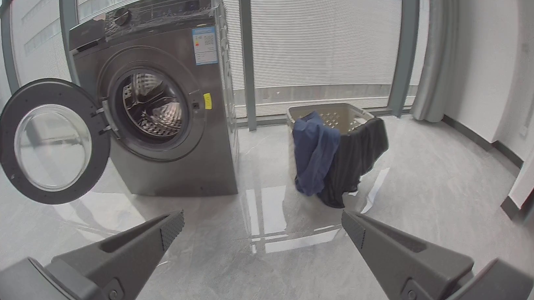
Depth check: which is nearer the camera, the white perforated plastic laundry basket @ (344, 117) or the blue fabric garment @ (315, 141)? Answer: blue fabric garment
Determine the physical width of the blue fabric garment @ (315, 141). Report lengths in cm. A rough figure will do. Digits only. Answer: 15
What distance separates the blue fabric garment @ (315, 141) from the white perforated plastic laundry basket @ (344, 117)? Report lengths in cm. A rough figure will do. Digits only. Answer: 41
